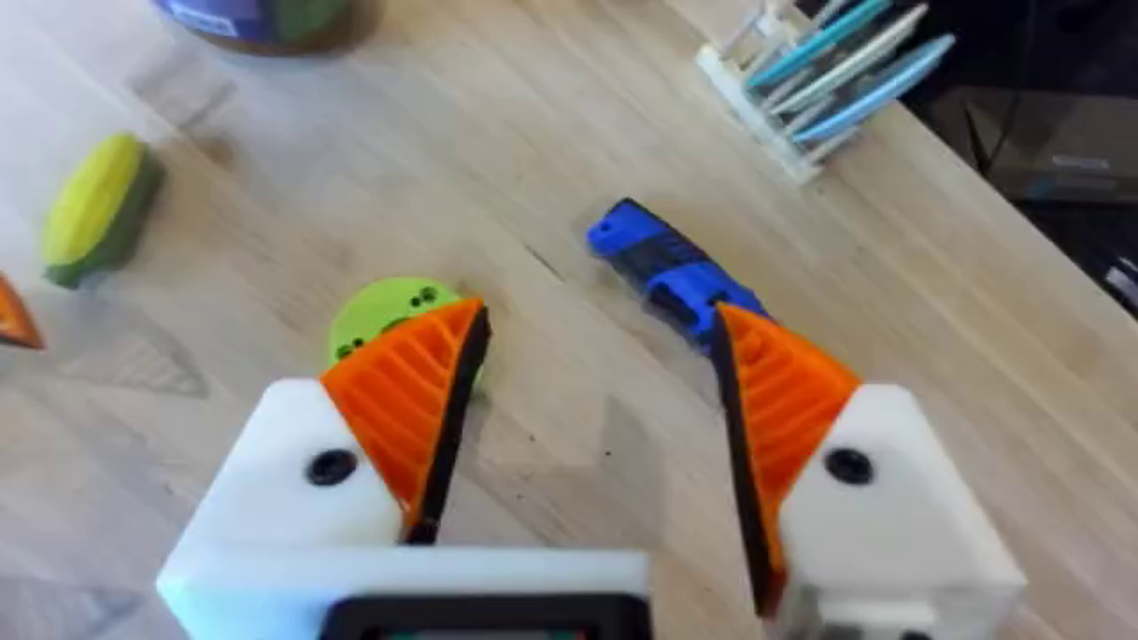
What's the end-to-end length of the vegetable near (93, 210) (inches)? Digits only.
3.5
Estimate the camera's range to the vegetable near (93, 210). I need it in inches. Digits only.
13.4
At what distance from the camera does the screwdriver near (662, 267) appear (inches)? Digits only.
16.1
